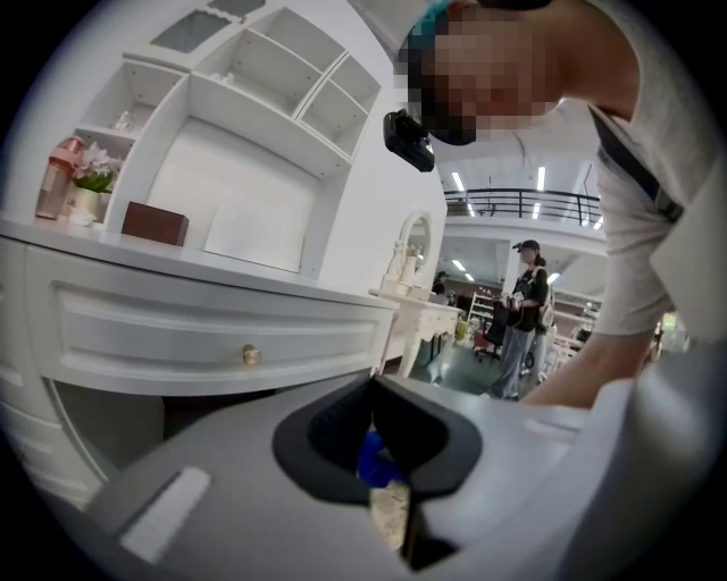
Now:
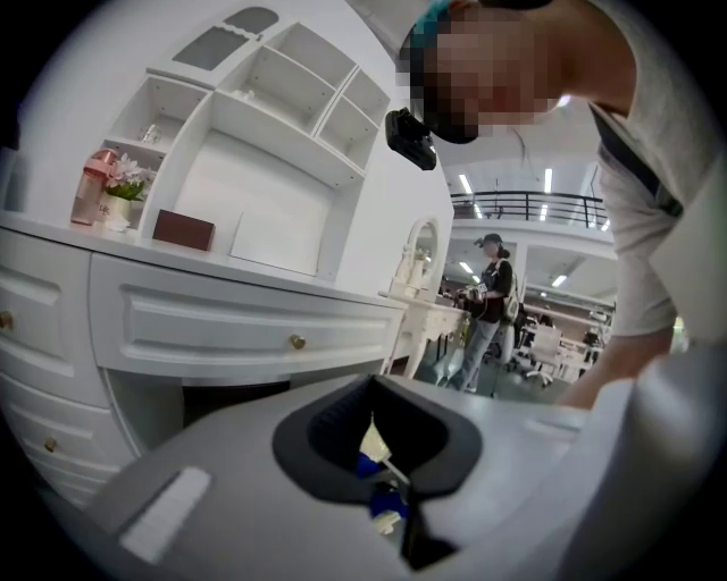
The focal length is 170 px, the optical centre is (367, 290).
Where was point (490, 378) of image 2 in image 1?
[483, 376]
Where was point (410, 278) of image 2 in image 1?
[402, 275]
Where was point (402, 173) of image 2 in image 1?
[393, 164]
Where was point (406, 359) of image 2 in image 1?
[399, 359]
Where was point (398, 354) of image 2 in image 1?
[390, 355]
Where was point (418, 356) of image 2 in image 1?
[412, 356]
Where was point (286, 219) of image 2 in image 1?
[267, 211]
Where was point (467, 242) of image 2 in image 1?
[460, 239]
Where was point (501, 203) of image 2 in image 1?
[494, 201]
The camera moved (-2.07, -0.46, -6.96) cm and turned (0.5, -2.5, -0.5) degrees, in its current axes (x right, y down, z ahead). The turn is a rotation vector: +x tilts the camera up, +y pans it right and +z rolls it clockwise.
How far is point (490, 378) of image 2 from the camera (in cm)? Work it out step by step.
Match in image 1: (483, 376)
Lens distortion: too large to triangulate
Estimated depth ≈ 192.5 cm
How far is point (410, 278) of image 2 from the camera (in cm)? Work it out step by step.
Match in image 1: (402, 275)
Lens distortion: small
Corrected for the turn = (402, 275) rotated by (-0.5, 2.5, 0.5) degrees = (410, 277)
Parallax in y = 277 − 278 = -1 px, too small to triangulate
Estimated depth ≈ 142.0 cm
